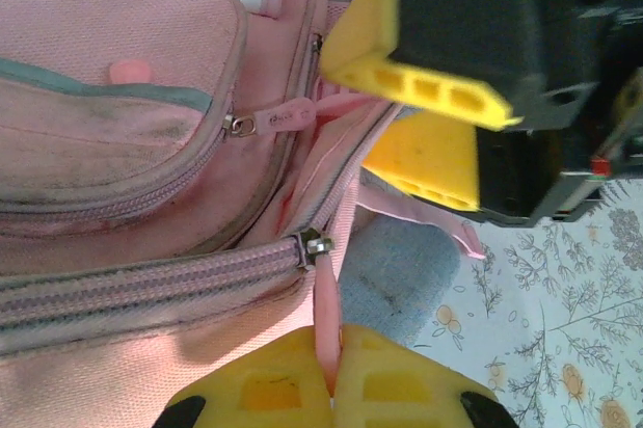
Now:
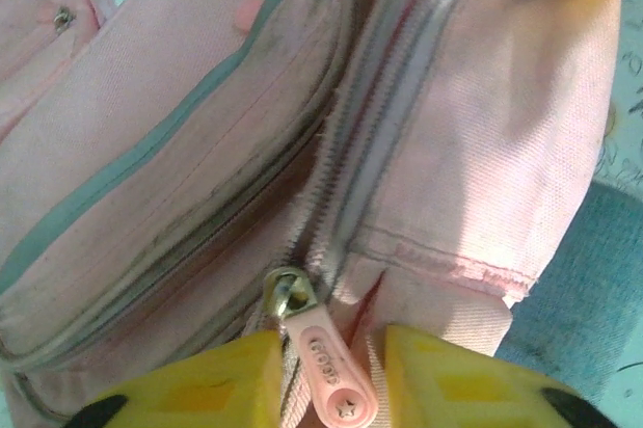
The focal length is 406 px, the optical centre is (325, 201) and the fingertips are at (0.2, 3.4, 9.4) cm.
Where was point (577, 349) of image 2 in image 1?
[412, 303]
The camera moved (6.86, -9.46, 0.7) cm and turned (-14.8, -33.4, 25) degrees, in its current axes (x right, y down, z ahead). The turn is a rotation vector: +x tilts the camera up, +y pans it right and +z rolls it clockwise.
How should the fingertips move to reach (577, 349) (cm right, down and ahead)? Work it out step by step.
Match in image 1: (412, 303)
Lens distortion: small
With the camera's turn undone = (412, 303) rotated by (14.8, 33.4, -25) degrees = (754, 85)
Disparity in y = 85 - 349 = -264 px
Pixels from centre = 85 - 201 = -116 px
Depth = (focal length * move down - pixels from centre * move ahead) / disparity = (406 * (-9.46) - (-116) * 0.7) / (-264) = (-3840.76 - (-81.2)) / (-264) = -3759.56 / (-264) = 14.2 cm
Right of the camera: about 8.9 cm
Down from the camera: about 5.3 cm
From the fingertips = (right, down, depth) - fingertips = (8.9, 5.3, 14.2) - (0.2, 3.4, 9.4) = (8.7, 1.9, 4.8) cm
Between the fingers? no
